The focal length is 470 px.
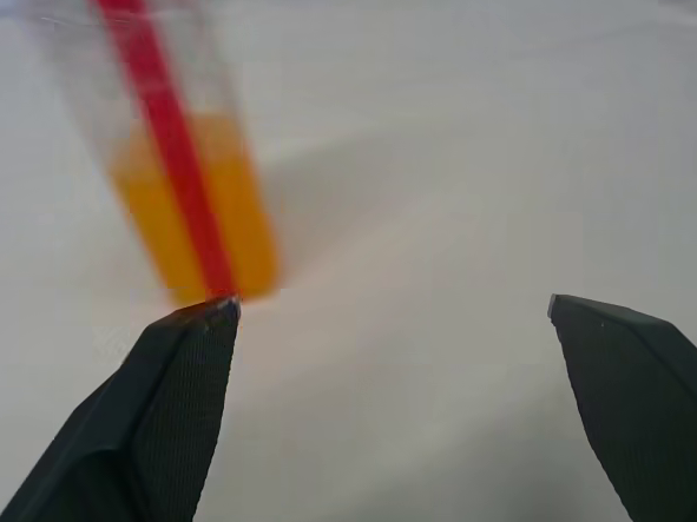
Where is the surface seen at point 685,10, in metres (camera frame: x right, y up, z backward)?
(0.284, 0.212, -0.389)

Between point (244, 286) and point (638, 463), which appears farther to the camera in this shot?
point (244, 286)

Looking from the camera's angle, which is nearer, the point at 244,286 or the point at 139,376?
the point at 139,376

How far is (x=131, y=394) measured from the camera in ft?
0.206

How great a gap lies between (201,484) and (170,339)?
0.079 feet

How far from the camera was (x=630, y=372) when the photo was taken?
7.3 centimetres

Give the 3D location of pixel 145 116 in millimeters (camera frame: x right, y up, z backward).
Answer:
(-59, 43, -138)

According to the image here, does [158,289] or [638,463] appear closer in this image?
[638,463]

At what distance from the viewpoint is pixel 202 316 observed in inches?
3.28

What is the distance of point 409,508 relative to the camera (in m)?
0.109

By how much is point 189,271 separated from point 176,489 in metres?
0.111

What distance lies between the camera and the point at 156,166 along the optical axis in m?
0.145

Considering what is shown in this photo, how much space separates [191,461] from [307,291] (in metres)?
0.106

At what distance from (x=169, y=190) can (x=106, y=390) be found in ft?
0.322

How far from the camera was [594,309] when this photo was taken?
85 mm

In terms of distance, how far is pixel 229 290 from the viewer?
177mm

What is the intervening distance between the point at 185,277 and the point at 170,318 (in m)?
0.094

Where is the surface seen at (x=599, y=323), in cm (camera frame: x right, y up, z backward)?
(4.5, -1.1, -8.2)

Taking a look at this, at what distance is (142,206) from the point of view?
153 millimetres

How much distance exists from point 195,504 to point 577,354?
2.90 inches

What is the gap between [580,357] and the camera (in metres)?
0.088
